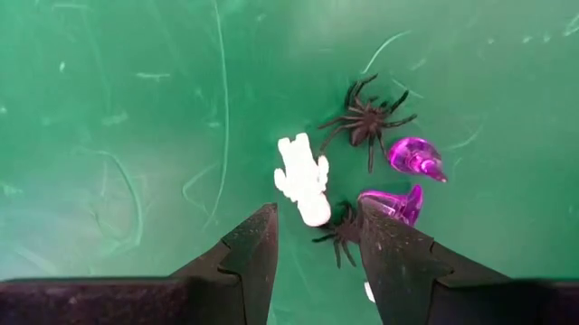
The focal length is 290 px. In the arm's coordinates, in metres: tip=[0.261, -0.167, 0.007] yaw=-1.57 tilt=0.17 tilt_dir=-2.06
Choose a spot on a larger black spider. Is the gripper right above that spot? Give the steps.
Larger black spider: pixel (366, 122)
Spot straight below the gripper: (316, 208)
Gap right in the image ≈ 0.019 m
Gap up in the image ≈ 0.033 m
Image right, in the arm's axes = (cos(yaw), sin(yaw)) = (cos(-1.57), sin(-1.57)) = (0.001, -1.000)
Image up, in the arm's axes = (-sin(yaw), cos(yaw)) = (1.000, 0.001)
Move = gap right · image right + gap up · image up = 0.019 · (0.001, -1.000) + 0.033 · (1.000, 0.001) = (0.033, -0.019) m
Target = tip + move = (0.261, -0.167) + (0.033, -0.019) = (0.294, -0.186) m
Distance to move = √(0.033² + (-0.019)²) = 0.038 m
Lined up (within 0.02 m)? 0.038 ≥ 0.02, so no
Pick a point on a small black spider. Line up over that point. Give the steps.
Small black spider: pixel (346, 233)
Spot straight below the gripper: (316, 208)
Gap right in the image ≈ 0.014 m
Gap up in the image ≈ -0.017 m
Image right, in the arm's axes = (cos(yaw), sin(yaw)) = (cos(-1.57), sin(-1.57)) = (0.001, -1.000)
Image up, in the arm's axes = (-sin(yaw), cos(yaw)) = (1.000, 0.001)
Move = gap right · image right + gap up · image up = 0.014 · (0.001, -1.000) + (-0.017) · (1.000, 0.001) = (-0.017, -0.014) m
Target = tip + move = (0.261, -0.167) + (-0.017, -0.014) = (0.244, -0.181) m
Distance to move = √((-0.017)² + (-0.014)²) = 0.022 m
Already lined up (within 0.02 m)? 0.022 ≥ 0.02, so no
